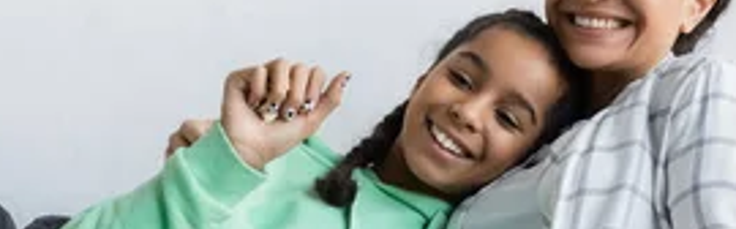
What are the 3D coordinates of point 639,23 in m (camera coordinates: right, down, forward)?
(0.24, -0.08, 1.83)

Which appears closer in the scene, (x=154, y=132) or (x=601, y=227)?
(x=601, y=227)

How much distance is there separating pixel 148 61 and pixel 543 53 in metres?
0.68

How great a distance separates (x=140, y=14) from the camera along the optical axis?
2370 millimetres

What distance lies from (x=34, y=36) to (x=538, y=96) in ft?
2.49

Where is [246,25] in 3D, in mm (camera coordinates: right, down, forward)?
(-143, -105, 2385)

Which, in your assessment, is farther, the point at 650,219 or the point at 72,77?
the point at 72,77

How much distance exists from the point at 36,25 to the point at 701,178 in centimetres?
100

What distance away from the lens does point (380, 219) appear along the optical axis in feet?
5.94

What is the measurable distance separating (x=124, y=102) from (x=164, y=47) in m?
0.08

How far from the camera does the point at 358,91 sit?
2.40 metres

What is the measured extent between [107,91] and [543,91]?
0.72m

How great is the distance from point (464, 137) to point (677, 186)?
0.24 meters

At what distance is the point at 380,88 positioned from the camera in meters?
2.41

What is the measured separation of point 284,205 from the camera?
182 cm

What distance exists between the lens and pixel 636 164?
1.68m

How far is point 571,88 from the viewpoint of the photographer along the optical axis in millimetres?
1863

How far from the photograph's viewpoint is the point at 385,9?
2.43 metres

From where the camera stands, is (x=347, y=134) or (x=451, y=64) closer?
(x=451, y=64)

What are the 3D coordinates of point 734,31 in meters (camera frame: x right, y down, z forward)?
(0.45, -0.10, 2.50)

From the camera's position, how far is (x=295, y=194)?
71.9 inches
